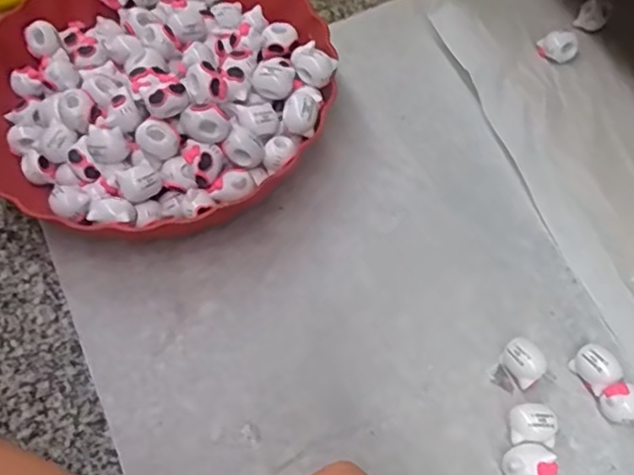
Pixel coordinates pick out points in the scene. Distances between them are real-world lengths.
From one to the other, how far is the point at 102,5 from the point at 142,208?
20.5 cm

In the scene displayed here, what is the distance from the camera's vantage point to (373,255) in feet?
1.320

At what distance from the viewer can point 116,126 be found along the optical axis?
1.287ft

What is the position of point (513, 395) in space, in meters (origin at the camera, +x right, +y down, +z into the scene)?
(0.112, 0.090, 0.349)

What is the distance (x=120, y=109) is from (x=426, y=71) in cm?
22.5

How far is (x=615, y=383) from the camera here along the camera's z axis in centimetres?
33.5

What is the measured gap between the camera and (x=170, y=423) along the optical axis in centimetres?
34.8

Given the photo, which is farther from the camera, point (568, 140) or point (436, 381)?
point (568, 140)

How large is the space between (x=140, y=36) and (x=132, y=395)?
0.774 feet

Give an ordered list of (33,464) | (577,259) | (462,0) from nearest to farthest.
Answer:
(33,464) → (577,259) → (462,0)

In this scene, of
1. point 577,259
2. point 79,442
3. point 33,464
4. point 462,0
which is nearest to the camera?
point 33,464

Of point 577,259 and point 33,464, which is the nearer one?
point 33,464

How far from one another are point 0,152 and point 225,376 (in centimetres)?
22.7

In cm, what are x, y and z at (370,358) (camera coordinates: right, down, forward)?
(3.2, 7.2, 36.5)

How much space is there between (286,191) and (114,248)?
12.0 cm

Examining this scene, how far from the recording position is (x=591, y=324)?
0.371 meters

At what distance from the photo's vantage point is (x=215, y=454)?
0.338 metres

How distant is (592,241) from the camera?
1.279 ft

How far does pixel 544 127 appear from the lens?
1.412 feet

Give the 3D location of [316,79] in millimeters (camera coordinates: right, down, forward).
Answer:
(0, -103, 417)

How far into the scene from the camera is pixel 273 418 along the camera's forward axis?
348 mm

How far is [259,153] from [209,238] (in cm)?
6.6

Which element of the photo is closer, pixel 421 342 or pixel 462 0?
pixel 421 342
